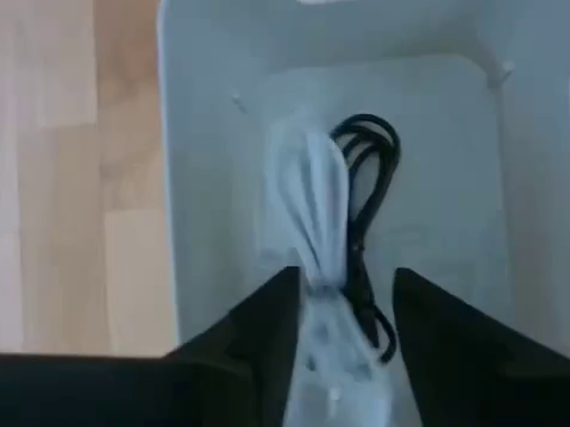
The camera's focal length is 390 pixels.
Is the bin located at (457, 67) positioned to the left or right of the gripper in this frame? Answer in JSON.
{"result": "right"}

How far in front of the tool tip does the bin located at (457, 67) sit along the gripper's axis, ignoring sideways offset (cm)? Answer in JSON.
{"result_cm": 10.8}

